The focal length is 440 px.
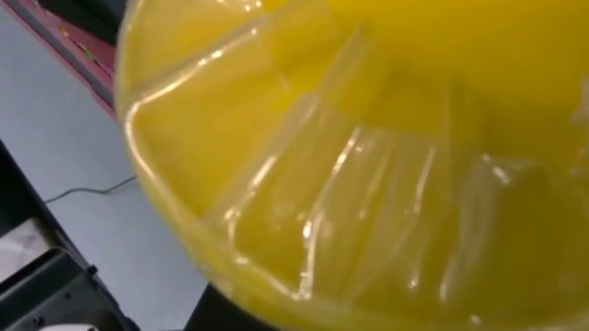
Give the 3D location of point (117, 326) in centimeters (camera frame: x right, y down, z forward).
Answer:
(-17.4, 16.1, 46.3)

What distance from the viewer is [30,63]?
180.9 cm

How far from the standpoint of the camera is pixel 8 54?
1841 millimetres

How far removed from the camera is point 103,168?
5.098 feet

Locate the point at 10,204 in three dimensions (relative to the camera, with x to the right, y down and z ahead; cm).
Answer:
(-31.8, 4.4, 53.6)

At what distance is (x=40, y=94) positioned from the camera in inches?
68.25

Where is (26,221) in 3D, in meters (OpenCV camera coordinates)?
(-0.290, 0.062, 0.516)

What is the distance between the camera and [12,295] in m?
0.48

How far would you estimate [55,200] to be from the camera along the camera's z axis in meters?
1.54

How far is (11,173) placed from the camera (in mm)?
563

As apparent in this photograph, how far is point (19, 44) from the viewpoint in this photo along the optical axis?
186.0 centimetres

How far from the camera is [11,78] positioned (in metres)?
1.78
